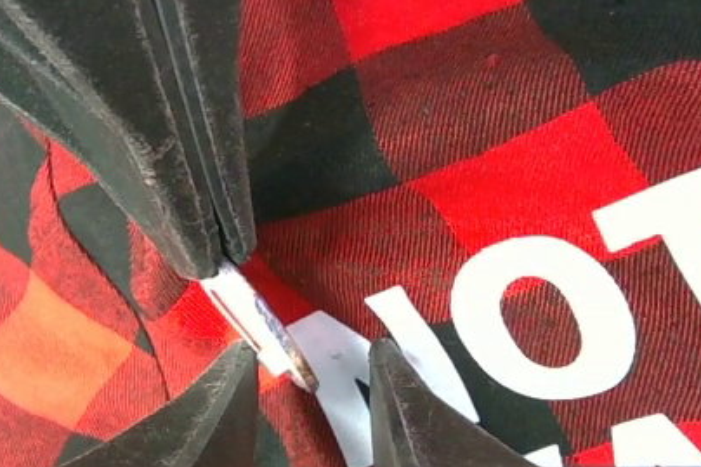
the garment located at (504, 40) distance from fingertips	0.079 m
